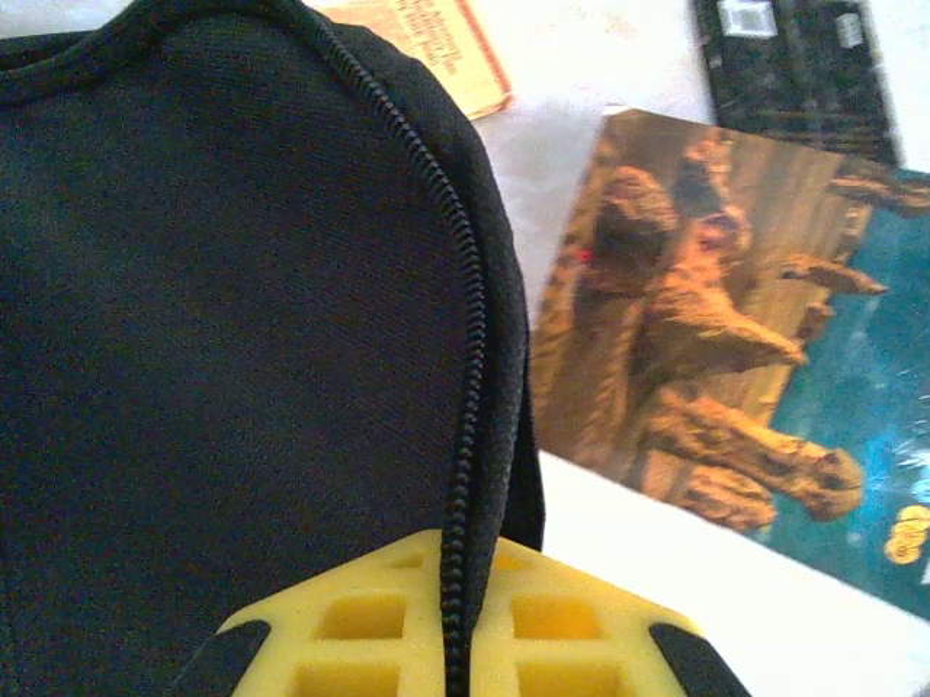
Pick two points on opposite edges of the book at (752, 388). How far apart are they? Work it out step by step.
Real size ≈ 15.8 cm
Opposite edges: (719, 523), (812, 149)
Size in pixels = √((812 − 719)² + (523 − 149)²) = 385 px
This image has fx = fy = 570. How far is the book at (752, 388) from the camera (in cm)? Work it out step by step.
Distance from the camera = focal length × real size ÷ size in pixels = 570 × 15.8 ÷ 385 = 23.4 cm
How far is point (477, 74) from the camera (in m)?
0.342
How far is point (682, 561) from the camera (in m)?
0.334
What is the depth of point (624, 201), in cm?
25.3
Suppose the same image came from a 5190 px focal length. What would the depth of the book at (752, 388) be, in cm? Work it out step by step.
Distance from the camera = focal length × real size ÷ size in pixels = 5190 × 15.8 ÷ 385 = 213.0 cm
